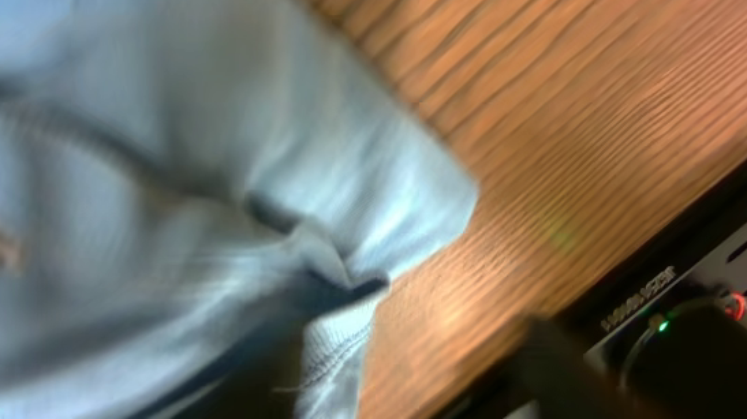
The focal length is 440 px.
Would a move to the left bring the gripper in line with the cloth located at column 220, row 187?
Yep.

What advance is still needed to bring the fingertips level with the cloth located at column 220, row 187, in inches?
Counting only the direction the gripper points, the cloth located at column 220, row 187 is ahead of the jaw tips by 2.1 inches.

